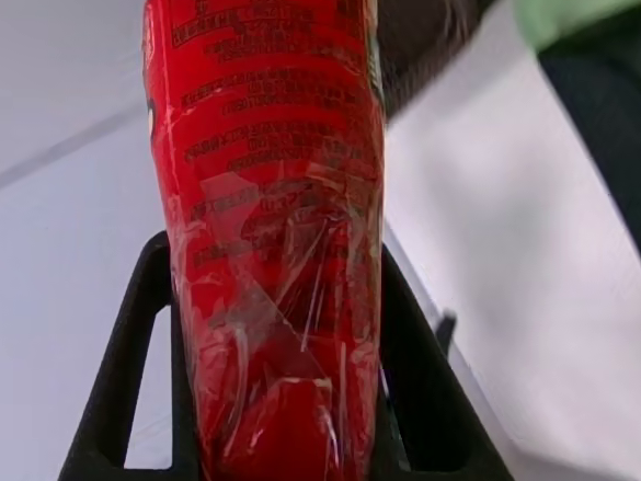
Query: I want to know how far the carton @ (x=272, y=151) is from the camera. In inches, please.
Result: 3.4 in
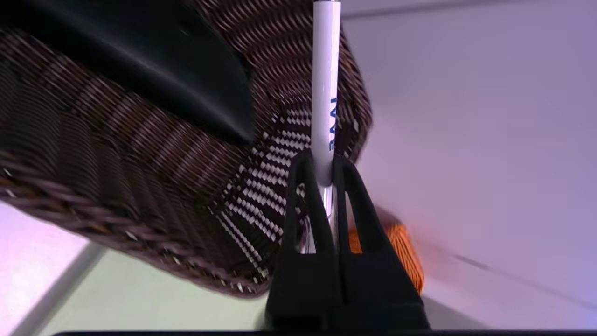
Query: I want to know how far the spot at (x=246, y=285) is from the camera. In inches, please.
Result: 8.4 in
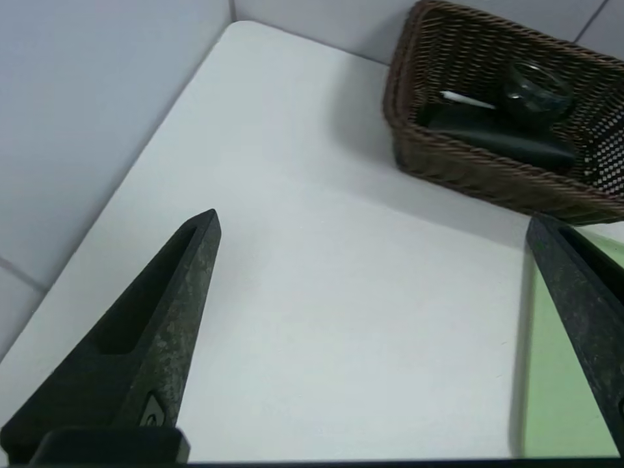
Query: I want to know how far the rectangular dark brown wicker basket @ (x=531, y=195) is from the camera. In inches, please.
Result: 15.7 in
